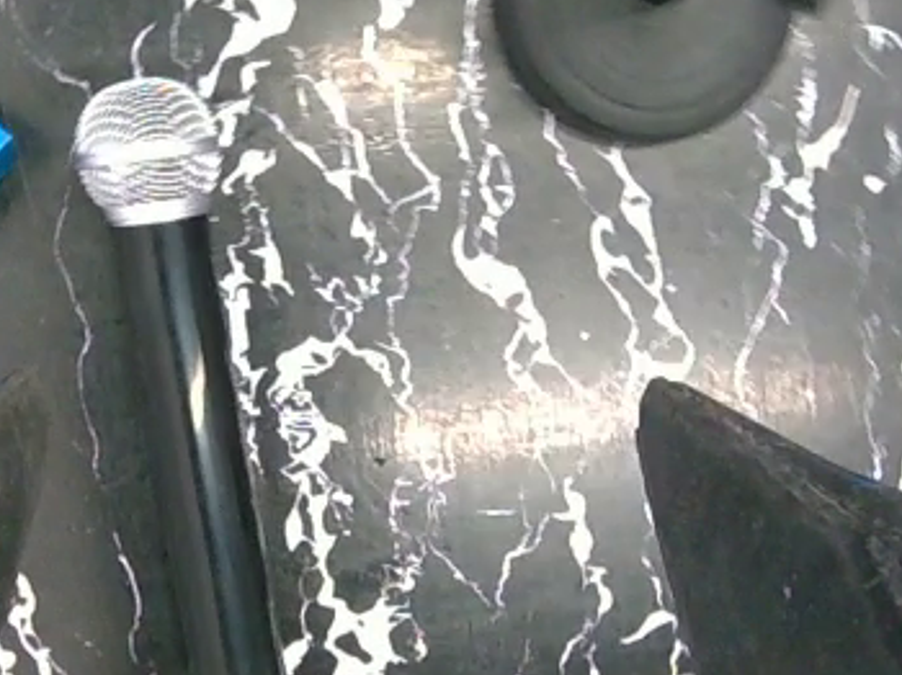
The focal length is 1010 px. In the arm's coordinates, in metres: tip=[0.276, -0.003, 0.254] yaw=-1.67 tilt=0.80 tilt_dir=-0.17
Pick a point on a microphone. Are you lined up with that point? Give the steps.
Microphone: pixel (148, 137)
Going straight down, the gripper lands at: (303, 271)
Gap right in the picture ≈ -0.053 m
Gap up in the picture ≈ 0.048 m
Picture right, in the arm's axes = (cos(yaw), sin(yaw)) = (cos(-1.67), sin(-1.67)) = (-0.099, -0.995)
Picture up, in the arm's axes = (-sin(yaw), cos(yaw)) = (0.995, -0.099)
Move = gap right × picture right + gap up × picture up = -0.053 × (-0.099, -0.995) + 0.048 × (0.995, -0.099) = (0.053, 0.048) m
Goal = tip + move = (0.276, -0.003) + (0.053, 0.048) = (0.329, 0.045) m
Distance to move = √(0.053² + 0.048²) = 0.072 m
Lined up (within 0.02 m)? 0.072 ≥ 0.02, so no
